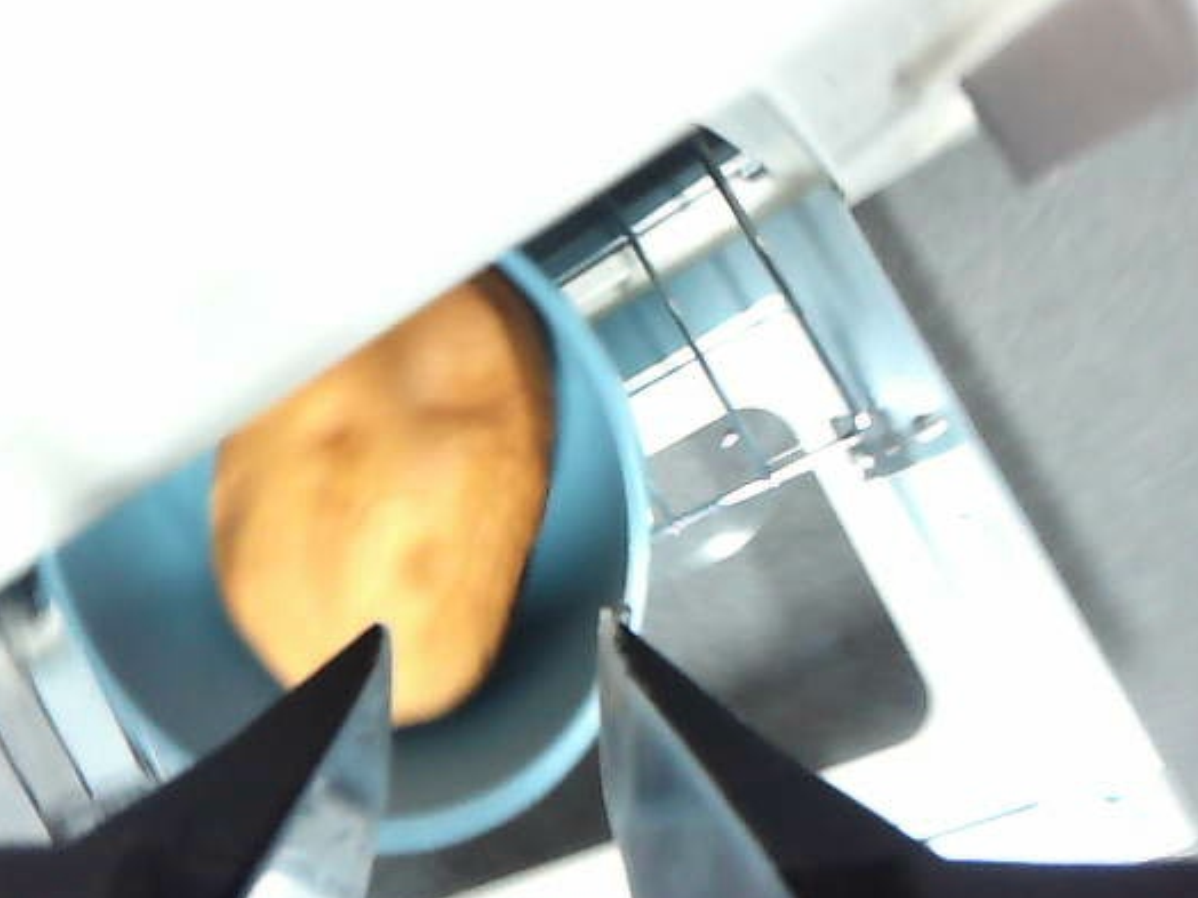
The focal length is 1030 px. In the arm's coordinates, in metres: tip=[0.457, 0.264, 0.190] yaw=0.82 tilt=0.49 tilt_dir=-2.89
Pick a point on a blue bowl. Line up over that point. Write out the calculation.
Blue bowl: pixel (590, 501)
Spot straight below the gripper: (614, 576)
Gap right in the image: about -0.009 m
Gap up in the image: about 0.011 m
Image right, in the arm's axes = (cos(yaw), sin(yaw)) = (cos(0.82), sin(0.82)) = (0.682, 0.731)
Image up, in the arm's axes = (-sin(yaw), cos(yaw)) = (-0.731, 0.682)
Move = gap right * image right + gap up * image up = -0.009 * (0.682, 0.731) + 0.011 * (-0.731, 0.682) = (-0.014, 0.001) m
Target = tip + move = (0.457, 0.264) + (-0.014, 0.001) = (0.443, 0.265) m
Length of the move = sqrt((-0.014)^2 + 0.001^2) = 0.014 m
Lined up before moving (within 0.02 m)? 0.014 < 0.02, so yes
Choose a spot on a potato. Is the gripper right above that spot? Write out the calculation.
Potato: pixel (387, 519)
Spot straight below the gripper: (614, 576)
Gap right in the image: about -0.034 m
Gap up in the image: about 0.009 m
Image right, in the arm's axes = (cos(yaw), sin(yaw)) = (cos(0.82), sin(0.82)) = (0.682, 0.731)
Image up, in the arm's axes = (-sin(yaw), cos(yaw)) = (-0.731, 0.682)
Move = gap right * image right + gap up * image up = -0.034 * (0.682, 0.731) + 0.009 * (-0.731, 0.682) = (-0.030, -0.019) m
Target = tip + move = (0.457, 0.264) + (-0.030, -0.019) = (0.427, 0.245) m
Length of the move = sqrt((-0.030)^2 + (-0.019)^2) = 0.036 m
Lined up (within 0.02 m)? 0.036 >= 0.02, so no
